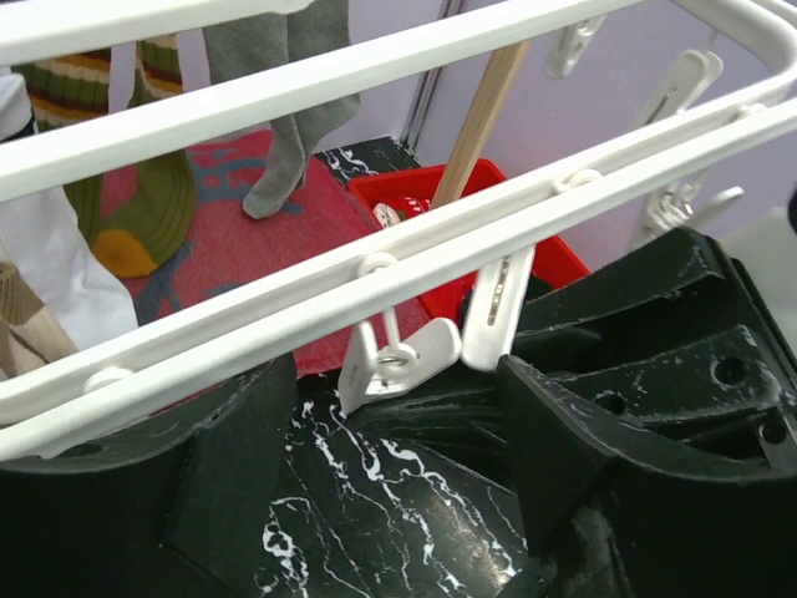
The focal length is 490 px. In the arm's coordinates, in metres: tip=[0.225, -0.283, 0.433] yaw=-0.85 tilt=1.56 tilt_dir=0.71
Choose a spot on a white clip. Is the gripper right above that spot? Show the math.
White clip: pixel (402, 361)
Where the gripper would land: (389, 376)
Error right in the picture ~ 0.004 m
Error up in the picture ~ 0.005 m
Picture right, in the arm's axes = (cos(yaw), sin(yaw)) = (cos(-0.85), sin(-0.85)) = (0.660, -0.751)
Picture up, in the arm's axes = (-sin(yaw), cos(yaw)) = (0.751, 0.660)
Move = error right * picture right + error up * picture up = 0.004 * (0.660, -0.751) + 0.005 * (0.751, 0.660) = (0.006, 0.000) m
Target = tip + move = (0.225, -0.283) + (0.006, 0.000) = (0.231, -0.283) m
Length of the move = sqrt(0.006**2 + 0.000**2) = 0.006 m
Lined up (within 0.02 m)? 0.006 < 0.02, so yes
